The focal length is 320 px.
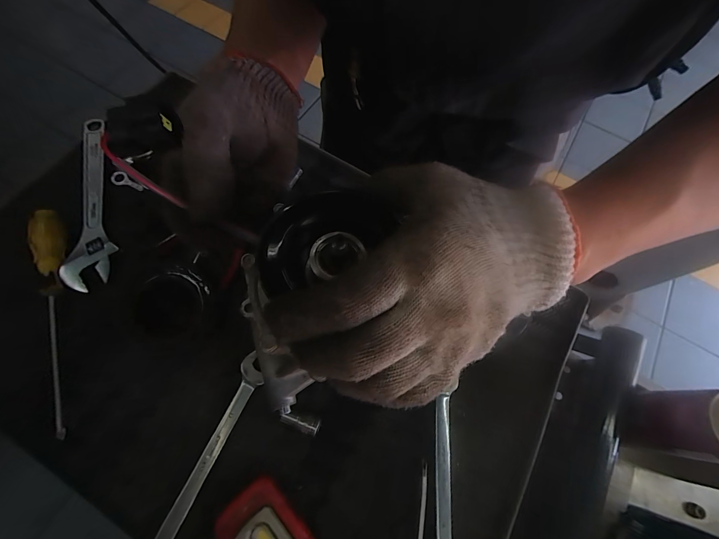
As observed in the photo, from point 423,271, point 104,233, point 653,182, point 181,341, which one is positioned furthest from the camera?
point 104,233

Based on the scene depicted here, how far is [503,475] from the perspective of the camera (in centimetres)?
31.5

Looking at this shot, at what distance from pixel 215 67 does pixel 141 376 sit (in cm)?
29.4

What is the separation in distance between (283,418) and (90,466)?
0.18 m

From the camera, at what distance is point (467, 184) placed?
7.07 inches

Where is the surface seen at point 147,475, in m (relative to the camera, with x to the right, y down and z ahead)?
(-0.198, 0.193, 0.298)

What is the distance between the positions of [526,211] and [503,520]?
305mm

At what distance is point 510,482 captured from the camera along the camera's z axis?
0.31 meters

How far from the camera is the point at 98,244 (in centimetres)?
37.0

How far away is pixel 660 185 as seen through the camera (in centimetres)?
16.9

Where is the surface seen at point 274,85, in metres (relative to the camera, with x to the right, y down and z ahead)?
(-0.066, -0.145, 0.250)

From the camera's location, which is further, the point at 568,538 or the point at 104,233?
the point at 104,233

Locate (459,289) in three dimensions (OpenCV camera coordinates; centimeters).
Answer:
(4.6, 0.9, 14.4)

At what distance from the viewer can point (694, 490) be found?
400 millimetres

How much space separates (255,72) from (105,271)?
283mm

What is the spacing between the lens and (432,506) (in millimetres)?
295

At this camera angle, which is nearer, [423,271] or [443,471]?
[423,271]

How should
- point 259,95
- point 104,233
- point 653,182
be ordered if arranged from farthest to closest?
1. point 104,233
2. point 259,95
3. point 653,182

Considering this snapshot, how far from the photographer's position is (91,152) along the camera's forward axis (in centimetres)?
41.8

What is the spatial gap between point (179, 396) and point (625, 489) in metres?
0.51

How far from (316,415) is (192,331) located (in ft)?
0.53

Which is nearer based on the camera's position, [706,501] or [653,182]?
[653,182]

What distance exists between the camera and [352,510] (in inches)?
11.82
